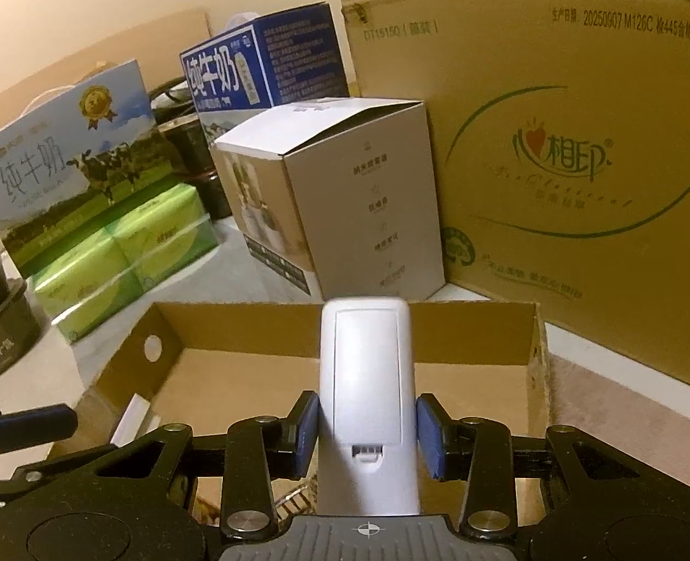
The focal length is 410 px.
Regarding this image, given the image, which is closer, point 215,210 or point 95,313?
point 95,313

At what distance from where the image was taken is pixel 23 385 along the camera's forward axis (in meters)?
0.41

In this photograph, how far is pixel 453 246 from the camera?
36.5cm

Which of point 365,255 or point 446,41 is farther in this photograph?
point 365,255

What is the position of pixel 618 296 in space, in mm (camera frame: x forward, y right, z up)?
(251, 199, -9)

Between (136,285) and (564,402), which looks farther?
(136,285)

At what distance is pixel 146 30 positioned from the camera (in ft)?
4.38

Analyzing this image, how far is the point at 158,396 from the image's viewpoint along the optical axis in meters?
0.35

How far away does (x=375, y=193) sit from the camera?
0.979ft

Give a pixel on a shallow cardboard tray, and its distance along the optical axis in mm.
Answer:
[250,387], 337 mm

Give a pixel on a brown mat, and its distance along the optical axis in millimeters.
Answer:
(660, 446), 201 millimeters

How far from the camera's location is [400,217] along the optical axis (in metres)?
0.32

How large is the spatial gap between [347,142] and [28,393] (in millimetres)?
491

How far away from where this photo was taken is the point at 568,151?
228mm

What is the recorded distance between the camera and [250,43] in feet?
1.10

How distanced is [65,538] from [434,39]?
322 mm

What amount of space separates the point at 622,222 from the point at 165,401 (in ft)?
1.30

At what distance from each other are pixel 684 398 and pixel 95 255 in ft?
2.07

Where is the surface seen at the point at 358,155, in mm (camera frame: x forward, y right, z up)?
(276, 8, 87)
